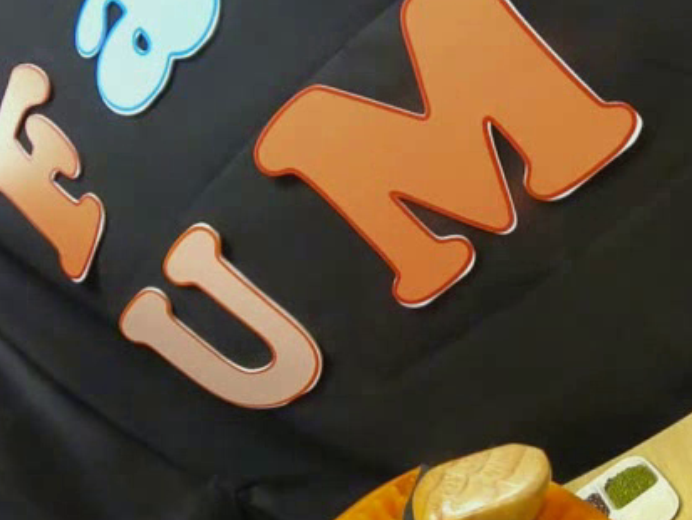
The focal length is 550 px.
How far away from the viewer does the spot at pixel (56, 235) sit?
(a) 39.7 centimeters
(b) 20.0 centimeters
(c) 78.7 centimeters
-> c
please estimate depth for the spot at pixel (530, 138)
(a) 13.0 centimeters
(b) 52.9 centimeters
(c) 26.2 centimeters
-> b
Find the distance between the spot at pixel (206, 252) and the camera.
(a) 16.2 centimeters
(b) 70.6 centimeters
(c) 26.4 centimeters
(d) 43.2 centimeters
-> b
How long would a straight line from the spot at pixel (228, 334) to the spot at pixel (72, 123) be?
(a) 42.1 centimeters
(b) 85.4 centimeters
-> a
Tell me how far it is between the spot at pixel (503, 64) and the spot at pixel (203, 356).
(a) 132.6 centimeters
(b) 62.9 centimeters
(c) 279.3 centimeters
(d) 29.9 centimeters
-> b
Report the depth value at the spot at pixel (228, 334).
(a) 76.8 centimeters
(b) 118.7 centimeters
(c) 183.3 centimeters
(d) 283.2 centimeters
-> a
